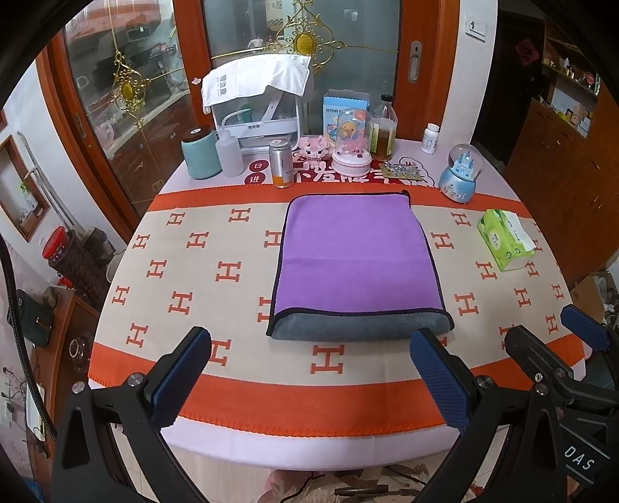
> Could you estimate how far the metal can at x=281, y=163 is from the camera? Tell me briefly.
The range from the camera to the metal can at x=281, y=163 is 504 mm.
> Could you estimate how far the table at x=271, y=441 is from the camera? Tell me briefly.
The range from the camera to the table at x=271, y=441 is 257 mm.
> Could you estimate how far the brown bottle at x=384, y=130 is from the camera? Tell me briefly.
The range from the camera to the brown bottle at x=384, y=130 is 547 mm.
